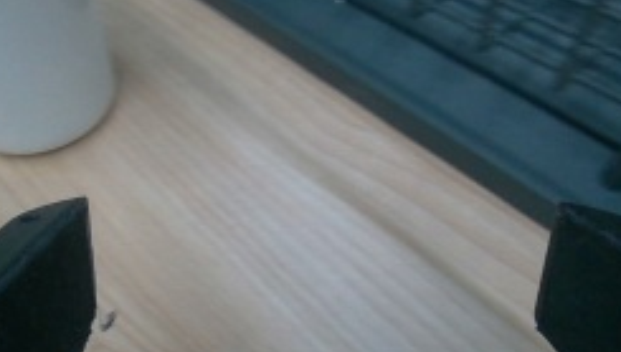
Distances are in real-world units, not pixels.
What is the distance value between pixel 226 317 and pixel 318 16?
14.0 cm

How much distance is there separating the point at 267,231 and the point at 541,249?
0.093 meters

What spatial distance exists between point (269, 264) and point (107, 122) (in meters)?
0.097

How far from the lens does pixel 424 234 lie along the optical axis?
195 millimetres

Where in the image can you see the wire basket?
(510, 41)

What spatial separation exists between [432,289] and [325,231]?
4.1cm

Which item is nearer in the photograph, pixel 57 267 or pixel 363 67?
pixel 57 267

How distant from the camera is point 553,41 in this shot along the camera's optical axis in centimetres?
22.3

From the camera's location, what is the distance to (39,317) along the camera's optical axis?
0.235 feet

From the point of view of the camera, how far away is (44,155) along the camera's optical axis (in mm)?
212

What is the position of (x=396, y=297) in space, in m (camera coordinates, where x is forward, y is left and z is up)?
(0.179, -0.027, -0.039)

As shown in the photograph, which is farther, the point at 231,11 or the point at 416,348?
the point at 231,11

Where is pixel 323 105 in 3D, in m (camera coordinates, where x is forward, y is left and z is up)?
(0.235, -0.005, 0.030)

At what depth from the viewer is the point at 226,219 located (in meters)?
0.196

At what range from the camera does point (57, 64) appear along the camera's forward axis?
0.187 metres

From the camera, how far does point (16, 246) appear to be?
72mm

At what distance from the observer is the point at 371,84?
0.224m
